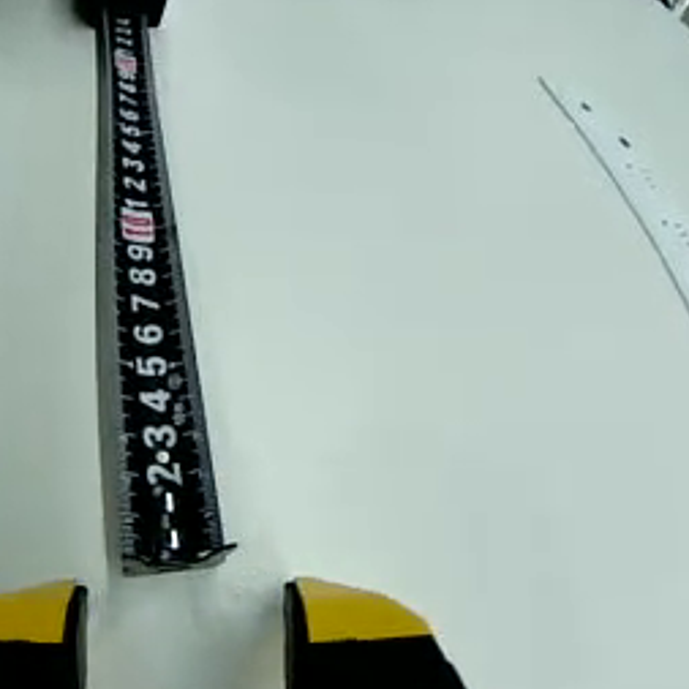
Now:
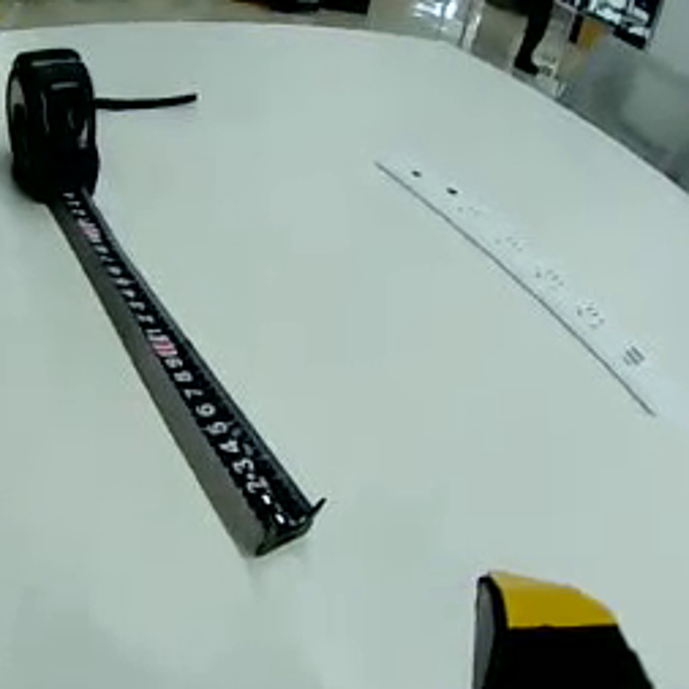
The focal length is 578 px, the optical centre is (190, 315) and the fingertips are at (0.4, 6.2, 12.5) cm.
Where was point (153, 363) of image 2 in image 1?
[109, 245]
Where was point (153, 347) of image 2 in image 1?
[121, 225]
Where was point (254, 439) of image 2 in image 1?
[193, 402]
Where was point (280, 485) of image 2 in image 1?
[196, 486]
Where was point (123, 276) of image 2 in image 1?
[138, 125]
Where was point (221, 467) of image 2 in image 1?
[124, 430]
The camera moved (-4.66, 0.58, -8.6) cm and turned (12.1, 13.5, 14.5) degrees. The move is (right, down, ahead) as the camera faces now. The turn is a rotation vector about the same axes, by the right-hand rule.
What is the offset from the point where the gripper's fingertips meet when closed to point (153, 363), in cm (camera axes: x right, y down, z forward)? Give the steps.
In image 1: (109, 245)
Lens distortion: small
With the camera's turn undone = (109, 245) rotated by (-12.1, -13.5, -14.5) degrees = (-37, 408)
Shift in x = -37 - 153 = -190 px
Pixels from centre = -37 - 190 = -227 px
Depth = (focal length * move right - pixels from centre * move ahead) / shift = (578 * (-4.66) - (-227) * (-8.6)) / (-190) = (-2693.48 - 1952.2) / (-190) = -4645.68 / (-190) = 24.5 cm
Right of the camera = (x - centre x) * depth / focal length = (153 - 190) * 24.5 / 578 = -1.6 cm
Down from the camera = (y - centre y) * depth / focal length = (363 - 315) * 24.5 / 578 = 2.0 cm
Offset = (right, down, depth) - fingertips = (-1.6, 2.0, 24.5) - (0.4, 6.2, 12.5) = (-2.0, -4.2, 12.0) cm
Between the fingers? no
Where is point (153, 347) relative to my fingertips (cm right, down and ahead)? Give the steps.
In image 1: (121, 225)
Lens distortion: small
With the camera's turn undone = (121, 225) rotated by (-12.1, -13.5, -14.5) degrees = (-28, 385)
Shift in x = -28 - 153 = -181 px
Pixels from centre = -28 - 190 = -218 px
Depth = (focal length * move right - pixels from centre * move ahead) / shift = (578 * (-4.66) - (-218) * (-8.6)) / (-181) = (-2693.48 - 1874.8) / (-181) = -4568.28 / (-181) = 25.2 cm
Right of the camera = (x - centre x) * depth / focal length = (153 - 190) * 25.2 / 578 = -1.6 cm
Down from the camera = (y - centre y) * depth / focal length = (347 - 315) * 25.2 / 578 = 1.4 cm
Offset = (right, down, depth) - fingertips = (-1.6, 1.4, 25.2) - (0.4, 6.2, 12.5) = (-2.0, -4.8, 12.7) cm
Between the fingers? no
